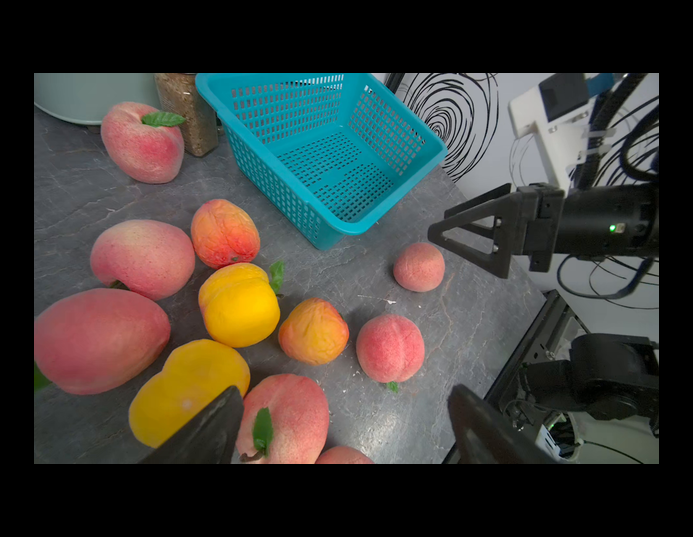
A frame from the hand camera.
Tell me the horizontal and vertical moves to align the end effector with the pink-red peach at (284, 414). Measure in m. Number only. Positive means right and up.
[-0.046, -0.080]
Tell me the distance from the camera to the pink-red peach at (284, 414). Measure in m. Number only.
0.168
